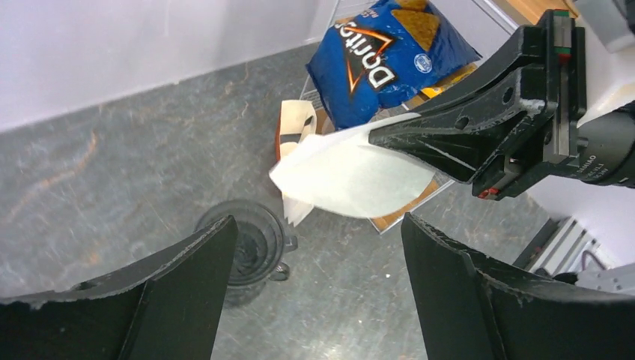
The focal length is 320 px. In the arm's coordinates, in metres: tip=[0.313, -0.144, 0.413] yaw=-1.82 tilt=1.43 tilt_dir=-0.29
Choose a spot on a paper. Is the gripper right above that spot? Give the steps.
Paper: pixel (340, 172)
Spot straight below the gripper: (251, 327)
Gap right in the image ≈ 0.027 m
Gap up in the image ≈ 0.059 m
Image right, in the arm's axes = (cos(yaw), sin(yaw)) = (cos(-1.82), sin(-1.82)) = (-0.247, -0.969)
Image up, in the arm's axes = (-sin(yaw), cos(yaw)) = (0.969, -0.247)
Move = gap right × image right + gap up × image up = 0.027 × (-0.247, -0.969) + 0.059 × (0.969, -0.247) = (0.051, -0.041) m
New position = tip + move = (0.313, -0.144) + (0.051, -0.041) = (0.364, -0.185) m
Length of the move = √(0.051² + (-0.041)²) = 0.065 m
Lined up (within 0.02 m)? 0.065 ≥ 0.02, so no
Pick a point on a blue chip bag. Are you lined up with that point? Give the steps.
Blue chip bag: pixel (391, 52)
Spot straight below the gripper: (251, 327)
Gap right in the image ≈ 0.137 m
Gap up in the image ≈ 0.326 m
Image right, in the arm's axes = (cos(yaw), sin(yaw)) = (cos(-1.82), sin(-1.82)) = (-0.247, -0.969)
Image up, in the arm's axes = (-sin(yaw), cos(yaw)) = (0.969, -0.247)
Move = gap right × image right + gap up × image up = 0.137 × (-0.247, -0.969) + 0.326 × (0.969, -0.247) = (0.282, -0.213) m
New position = tip + move = (0.313, -0.144) + (0.282, -0.213) = (0.595, -0.357) m
Length of the move = √(0.282² + (-0.213)²) = 0.353 m
Lined up (within 0.02 m)? 0.353 ≥ 0.02, so no
